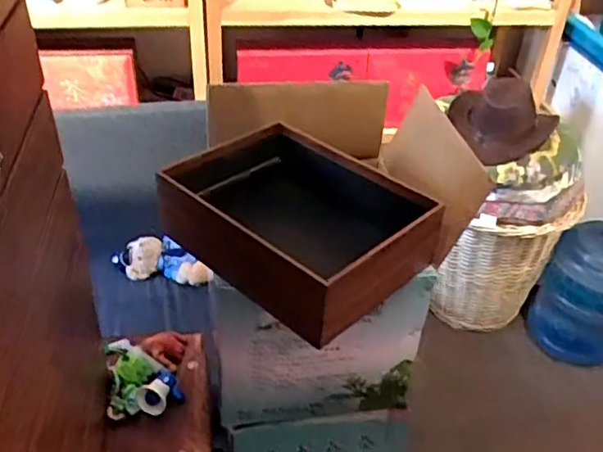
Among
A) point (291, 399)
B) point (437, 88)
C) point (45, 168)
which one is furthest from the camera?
point (437, 88)

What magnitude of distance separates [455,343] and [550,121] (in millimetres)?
659

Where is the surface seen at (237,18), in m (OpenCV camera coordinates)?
(-0.198, -0.638, 1.874)

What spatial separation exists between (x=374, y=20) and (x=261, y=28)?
1.151ft

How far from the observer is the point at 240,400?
39.43 inches

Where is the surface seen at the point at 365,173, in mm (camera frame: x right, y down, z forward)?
(97, -80, 922)

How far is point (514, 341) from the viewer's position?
173.9 cm

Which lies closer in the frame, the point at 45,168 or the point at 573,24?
the point at 45,168

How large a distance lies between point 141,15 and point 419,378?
1.332 metres

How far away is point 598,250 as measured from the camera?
5.394 feet

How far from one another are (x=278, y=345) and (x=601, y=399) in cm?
105.9

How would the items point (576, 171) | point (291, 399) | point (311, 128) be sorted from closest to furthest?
1. point (291, 399)
2. point (311, 128)
3. point (576, 171)

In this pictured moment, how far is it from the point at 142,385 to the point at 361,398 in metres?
0.403

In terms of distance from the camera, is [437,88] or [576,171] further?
[437,88]

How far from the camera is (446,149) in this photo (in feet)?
3.307

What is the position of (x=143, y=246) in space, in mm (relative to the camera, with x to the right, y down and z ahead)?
(-470, 62, 1817)

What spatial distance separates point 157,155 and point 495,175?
936mm

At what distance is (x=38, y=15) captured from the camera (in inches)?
74.83

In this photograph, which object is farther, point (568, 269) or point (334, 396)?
point (568, 269)

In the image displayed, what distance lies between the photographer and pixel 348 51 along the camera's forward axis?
183.2cm

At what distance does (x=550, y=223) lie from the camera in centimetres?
154.4

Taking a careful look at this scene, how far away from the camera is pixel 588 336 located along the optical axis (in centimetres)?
160.6

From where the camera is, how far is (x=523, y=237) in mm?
1529
